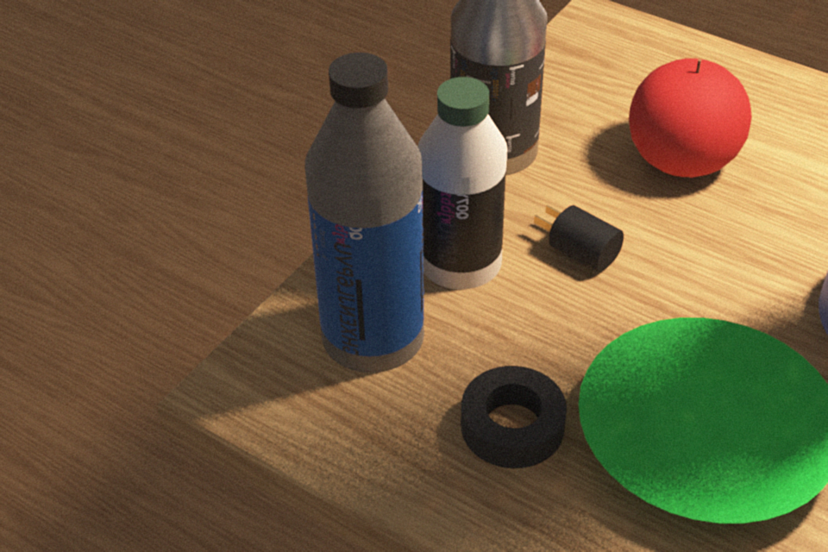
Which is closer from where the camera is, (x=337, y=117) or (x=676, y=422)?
(x=337, y=117)

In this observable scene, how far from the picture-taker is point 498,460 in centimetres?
71.2

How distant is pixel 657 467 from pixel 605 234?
0.166m

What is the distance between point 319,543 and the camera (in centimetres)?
177.7

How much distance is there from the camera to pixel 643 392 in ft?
2.448

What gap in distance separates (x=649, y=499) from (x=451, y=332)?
17.4cm

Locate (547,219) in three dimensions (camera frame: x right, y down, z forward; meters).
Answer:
(0.090, -0.038, 0.859)

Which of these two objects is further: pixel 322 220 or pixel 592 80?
pixel 592 80

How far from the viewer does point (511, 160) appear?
2.899 feet

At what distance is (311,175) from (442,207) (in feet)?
0.379

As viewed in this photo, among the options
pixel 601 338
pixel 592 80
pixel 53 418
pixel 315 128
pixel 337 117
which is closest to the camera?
pixel 337 117

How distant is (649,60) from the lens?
0.984m

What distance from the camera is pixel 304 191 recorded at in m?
2.298

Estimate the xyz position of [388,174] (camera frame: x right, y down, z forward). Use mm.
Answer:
(-13, -53, 667)

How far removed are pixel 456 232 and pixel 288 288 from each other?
11.8 cm

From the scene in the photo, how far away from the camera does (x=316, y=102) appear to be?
2483 millimetres

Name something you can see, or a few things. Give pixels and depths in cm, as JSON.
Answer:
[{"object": "plate", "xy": [708, 419], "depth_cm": 73.3}]

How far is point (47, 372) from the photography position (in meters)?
2.006
